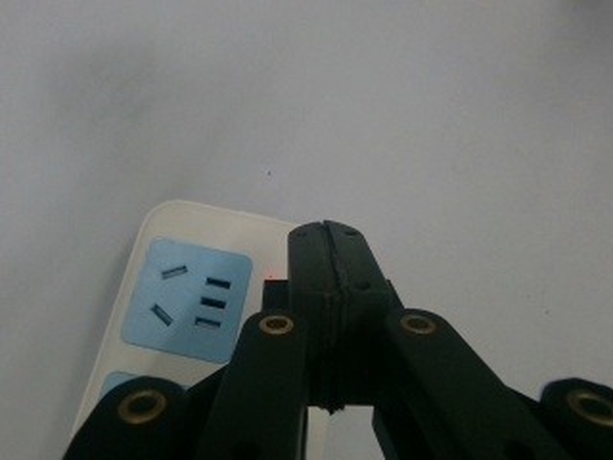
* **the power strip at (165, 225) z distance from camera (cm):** 13.5
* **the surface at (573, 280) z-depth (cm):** 17.6
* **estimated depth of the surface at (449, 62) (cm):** 20.9
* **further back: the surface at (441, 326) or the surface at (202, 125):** surface at (202, 125)
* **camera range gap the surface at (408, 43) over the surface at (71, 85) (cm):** 2.9
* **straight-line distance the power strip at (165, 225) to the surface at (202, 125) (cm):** 6.5
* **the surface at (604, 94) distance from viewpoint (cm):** 21.2
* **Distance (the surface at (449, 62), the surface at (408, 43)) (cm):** 2.2
